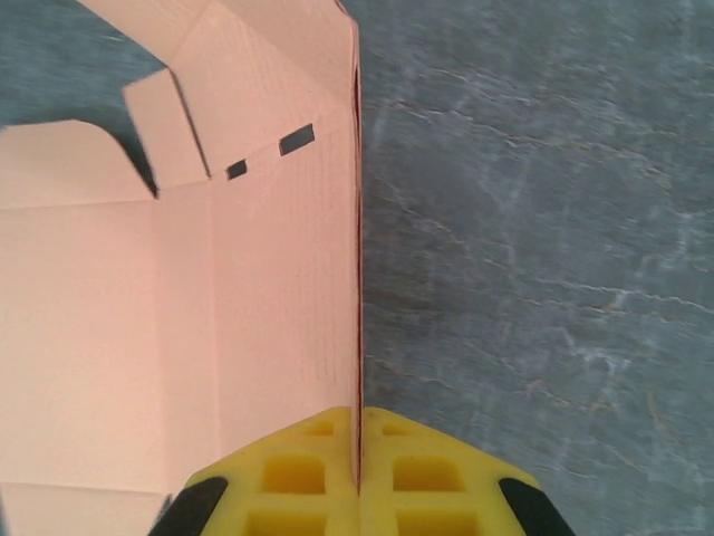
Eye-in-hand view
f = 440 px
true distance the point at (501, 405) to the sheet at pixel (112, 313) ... 19.2 cm
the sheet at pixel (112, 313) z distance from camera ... 20.7 cm
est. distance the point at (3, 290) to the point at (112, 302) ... 5.9 cm
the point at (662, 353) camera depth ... 20.2 cm
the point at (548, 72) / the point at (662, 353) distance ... 14.0 cm
